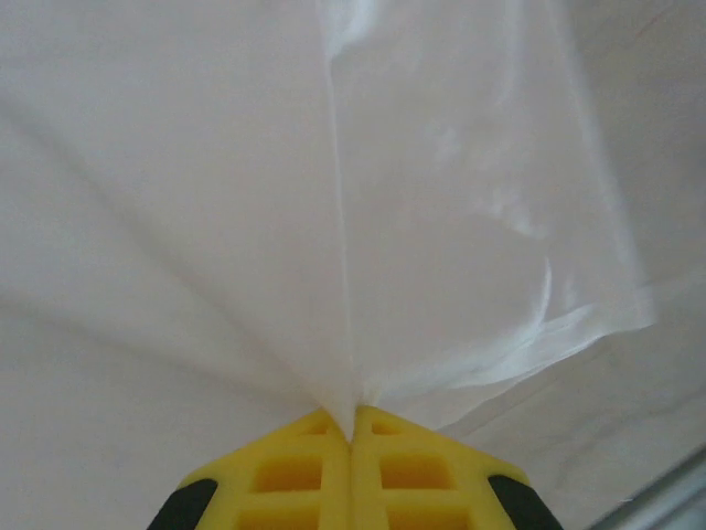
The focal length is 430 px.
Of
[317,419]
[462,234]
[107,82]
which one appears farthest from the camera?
[462,234]

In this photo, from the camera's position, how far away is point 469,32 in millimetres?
211

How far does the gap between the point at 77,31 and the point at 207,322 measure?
0.431 ft

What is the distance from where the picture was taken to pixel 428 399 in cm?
22.0

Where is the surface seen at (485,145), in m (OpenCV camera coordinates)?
(0.070, -0.061, 0.217)

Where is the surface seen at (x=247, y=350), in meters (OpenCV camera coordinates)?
(-0.045, 0.038, 0.198)

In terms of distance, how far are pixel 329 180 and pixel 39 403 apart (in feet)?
0.52

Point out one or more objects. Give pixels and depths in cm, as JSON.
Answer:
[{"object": "cloth", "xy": [332, 199], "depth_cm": 20.2}]

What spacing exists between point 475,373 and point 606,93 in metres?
0.17

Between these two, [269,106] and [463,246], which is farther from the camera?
[463,246]

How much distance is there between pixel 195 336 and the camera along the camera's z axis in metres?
0.19

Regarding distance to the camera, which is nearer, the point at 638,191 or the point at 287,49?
the point at 287,49

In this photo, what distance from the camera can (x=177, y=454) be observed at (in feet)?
0.64

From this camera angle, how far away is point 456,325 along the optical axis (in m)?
0.22

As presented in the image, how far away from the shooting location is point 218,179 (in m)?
0.19

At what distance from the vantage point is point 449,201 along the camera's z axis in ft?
0.70

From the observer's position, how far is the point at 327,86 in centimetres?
19.8

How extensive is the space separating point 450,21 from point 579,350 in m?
0.18
